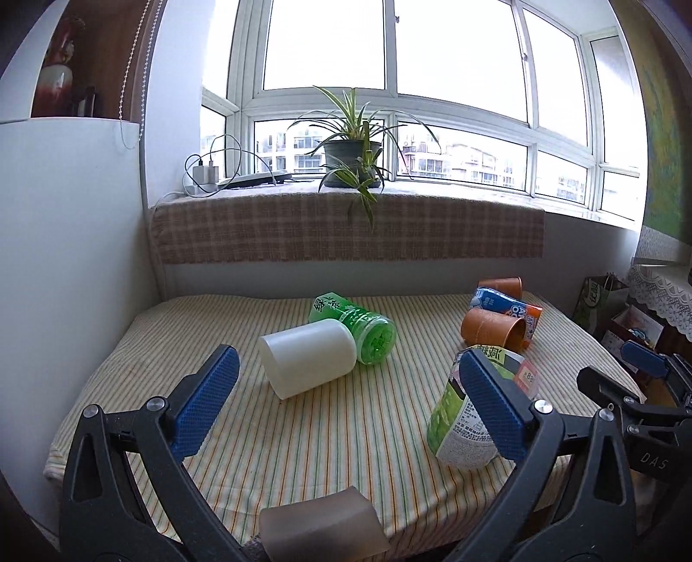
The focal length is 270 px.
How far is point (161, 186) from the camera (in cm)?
48.3
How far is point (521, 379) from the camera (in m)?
0.166
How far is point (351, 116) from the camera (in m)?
0.549
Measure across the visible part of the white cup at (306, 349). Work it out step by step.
Real size ≈ 6.5 cm
Endpoints: (299, 326), (319, 385)
Size in the image = √((319 − 299)² + (385 − 326)²) = 62 px
